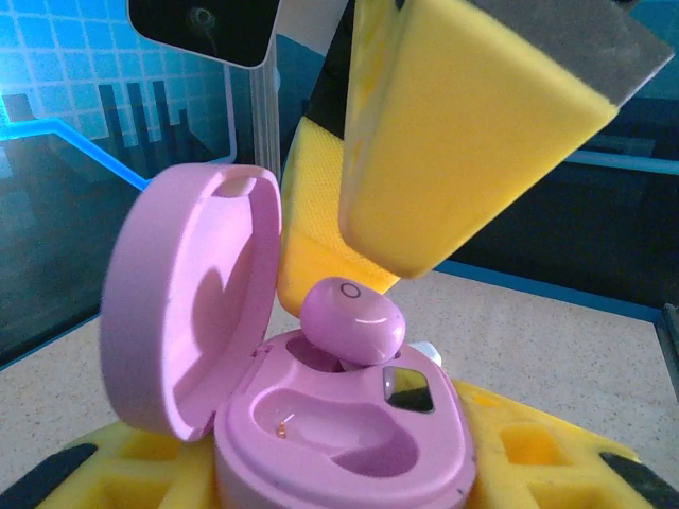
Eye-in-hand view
Input: Not the pixel distance, the real one: how far is the spot at pixel (552,434) from the spot at pixel (63,406) (mm)?
Output: 506
Input: what is distance between the spot at pixel (613,57) and the spot at pixel (608,479)
I need it in mm.
Output: 60
Input: For this image, determine the depth of the spot at pixel (665,165). I need it in mm.
Output: 568
